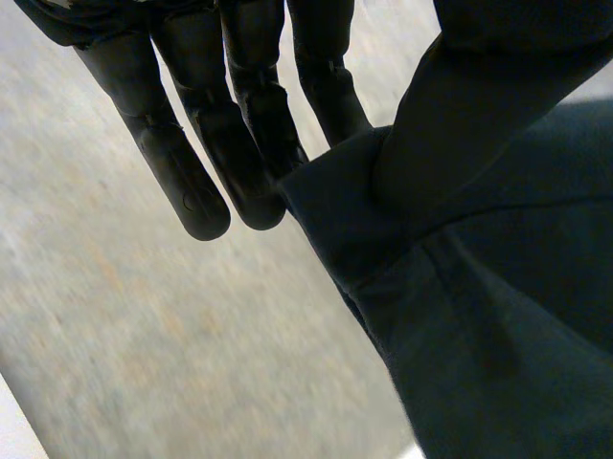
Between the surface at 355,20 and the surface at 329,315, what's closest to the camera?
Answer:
The surface at 329,315.
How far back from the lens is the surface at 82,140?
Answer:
735 mm.
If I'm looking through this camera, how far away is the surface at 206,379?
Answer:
669 mm.
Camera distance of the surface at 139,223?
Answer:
714 mm.
